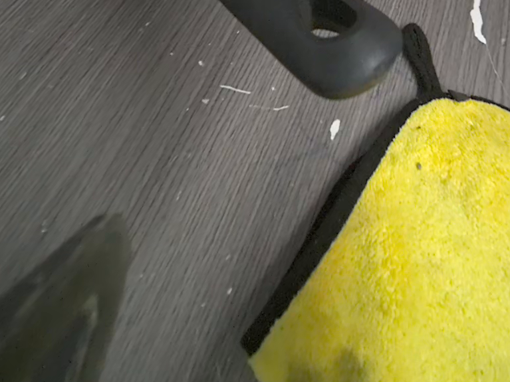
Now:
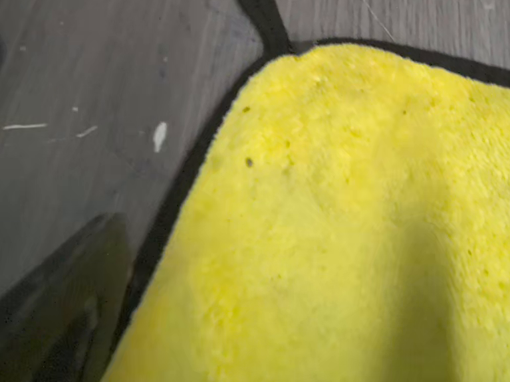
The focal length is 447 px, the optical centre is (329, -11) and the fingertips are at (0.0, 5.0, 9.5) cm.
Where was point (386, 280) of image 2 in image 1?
out of view
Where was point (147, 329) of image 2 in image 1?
[339, 258]
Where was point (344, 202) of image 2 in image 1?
[486, 218]
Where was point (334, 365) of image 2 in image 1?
[468, 330]
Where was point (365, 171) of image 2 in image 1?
[504, 200]
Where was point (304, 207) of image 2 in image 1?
[454, 212]
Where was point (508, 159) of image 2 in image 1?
out of view
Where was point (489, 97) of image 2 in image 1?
out of view
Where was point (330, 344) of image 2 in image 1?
[467, 315]
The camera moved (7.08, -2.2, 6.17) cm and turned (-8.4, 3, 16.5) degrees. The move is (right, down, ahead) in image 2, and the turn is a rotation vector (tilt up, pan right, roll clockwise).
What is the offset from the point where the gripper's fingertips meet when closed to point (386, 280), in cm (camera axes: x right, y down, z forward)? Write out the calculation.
In image 1: out of view, so can't triangulate
Depth ≈ 13.3 cm
Right of the camera ≈ 1.7 cm
Down from the camera ≈ 8.1 cm
Offset = (right, down, depth) - fingertips = (1.7, 8.1, 13.3) - (0.0, 5.0, 9.5) = (1.7, 3.1, 3.8) cm
Would the fingertips close on that exact spot? no
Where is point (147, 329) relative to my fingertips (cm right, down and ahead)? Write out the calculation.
In image 1: (339, 258)
Lens distortion: small
Corrected for the turn = (339, 258) rotated by (8.4, -3, -16.5) degrees = (377, 166)
Shift in x = 377 - 147 = 230 px
Pixels from centre = 377 - 329 = 48 px
Depth = (focal length × move right - pixels from centre × move ahead) / shift = (447 × 7.08 - 48 × 6.17) / 230 = (3164.76 - 296.16) / 230 = 2868.6 / 230 = 12.5 cm
Right of the camera ≈ -5.1 cm
Down from the camera ≈ 9.0 cm
Offset = (right, down, depth) - fingertips = (-5.1, 9.0, 12.5) - (0.0, 5.0, 9.5) = (-5.1, 4.0, 3.0) cm
Would the fingertips close on that exact spot? no
